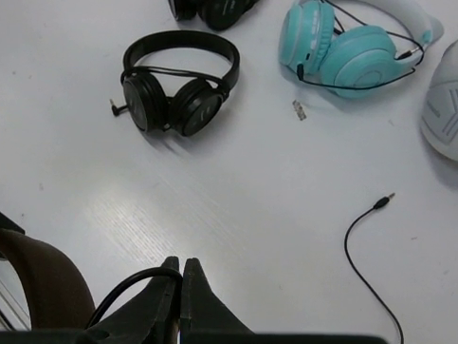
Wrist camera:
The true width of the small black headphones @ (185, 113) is 13 cm.
